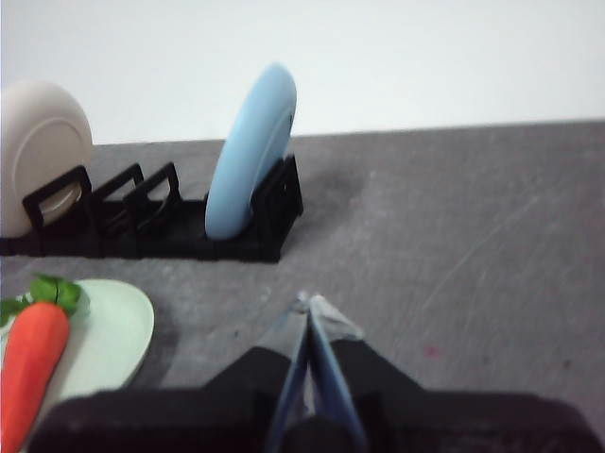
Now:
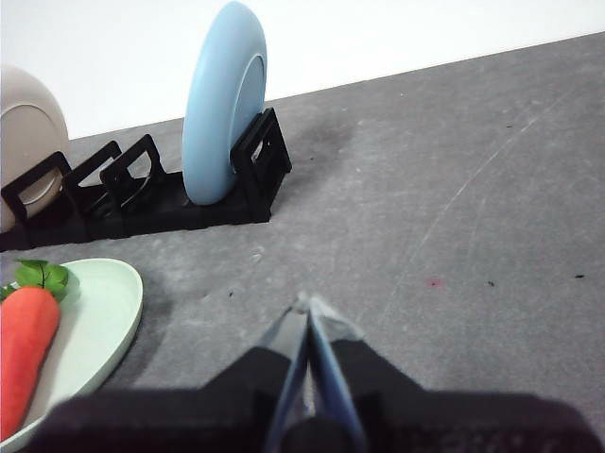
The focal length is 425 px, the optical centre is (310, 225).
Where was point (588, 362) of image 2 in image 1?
hidden
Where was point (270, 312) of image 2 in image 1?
hidden
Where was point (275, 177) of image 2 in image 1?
[288, 221]
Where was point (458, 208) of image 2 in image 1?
[460, 278]
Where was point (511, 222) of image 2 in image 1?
[508, 300]
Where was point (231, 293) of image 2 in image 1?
[236, 333]
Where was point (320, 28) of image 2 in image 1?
[344, 79]
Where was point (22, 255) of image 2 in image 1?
[32, 262]
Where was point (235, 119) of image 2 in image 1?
[262, 167]
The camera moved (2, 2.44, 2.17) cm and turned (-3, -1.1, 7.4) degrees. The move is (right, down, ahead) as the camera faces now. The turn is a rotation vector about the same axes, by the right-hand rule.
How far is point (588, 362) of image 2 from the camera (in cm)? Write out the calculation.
Same point in image 1: hidden, so can't triangulate
Depth ≈ 22.5 cm
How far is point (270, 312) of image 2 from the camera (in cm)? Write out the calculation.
Same point in image 1: hidden, so can't triangulate
Depth ≈ 31.4 cm
